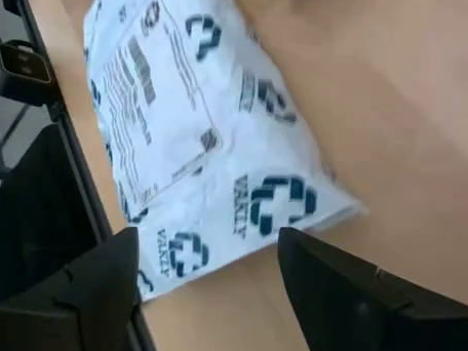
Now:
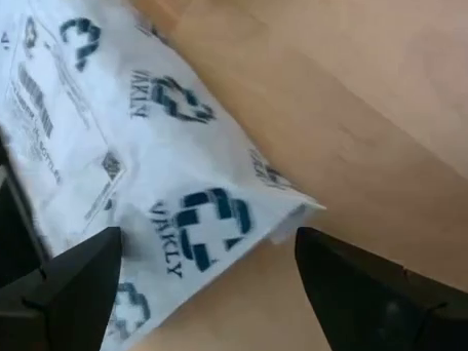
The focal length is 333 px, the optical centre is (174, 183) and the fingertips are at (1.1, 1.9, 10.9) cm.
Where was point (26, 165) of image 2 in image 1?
[113, 121]
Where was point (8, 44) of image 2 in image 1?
[124, 17]
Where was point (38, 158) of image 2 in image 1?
[131, 118]
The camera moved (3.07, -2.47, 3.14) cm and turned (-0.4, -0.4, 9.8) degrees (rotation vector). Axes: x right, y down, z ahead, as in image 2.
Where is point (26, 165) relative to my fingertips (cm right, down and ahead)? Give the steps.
In image 1: (113, 121)
Lens distortion: small
Without the rotation = (113, 121) rotated by (0.4, 0.4, -9.8) degrees = (105, 130)
Disparity in x = 105 - 26 = 79 px
Pixels from centre = 105 - 174 = -69 px
Depth = (focal length * move right - pixels from centre * move ahead) / disparity = (333 * 3.07 - (-69) * 3.14) / 79 = (1022.31 - (-216.66)) / 79 = 1238.97 / 79 = 15.7 cm
Right of the camera = (x - centre x) * depth / focal length = (26 - 174) * 15.7 / 333 = -7.0 cm
Down from the camera = (y - centre y) * depth / focal length = (165 - 183) * 15.7 / 333 = -0.8 cm
From the fingertips = (right, down, depth) - fingertips = (-7.0, -0.8, 15.7) - (1.1, 1.9, 10.9) = (-8.1, -2.7, 4.8) cm
Is that point where the fingertips would close? no
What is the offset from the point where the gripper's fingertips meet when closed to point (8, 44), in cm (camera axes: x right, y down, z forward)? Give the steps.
In image 1: (124, 17)
Lens distortion: small
Without the rotation = (124, 17) rotated by (0.4, 0.4, -9.8) degrees = (98, 25)
Disparity in x = 98 - 8 = 90 px
Pixels from centre = 98 - 174 = -76 px
Depth = (focal length * move right - pixels from centre * move ahead) / disparity = (333 * 3.07 - (-76) * 3.14) / 90 = (1022.31 - (-238.64)) / 90 = 1260.95 / 90 = 14.0 cm
Right of the camera = (x - centre x) * depth / focal length = (8 - 174) * 14.0 / 333 = -7.0 cm
Down from the camera = (y - centre y) * depth / focal length = (44 - 183) * 14.0 / 333 = -5.8 cm
From the fingertips = (right, down, depth) - fingertips = (-7.0, -5.8, 14.0) - (1.1, 1.9, 10.9) = (-8.1, -7.7, 3.1) cm
Is that point where the fingertips would close? no
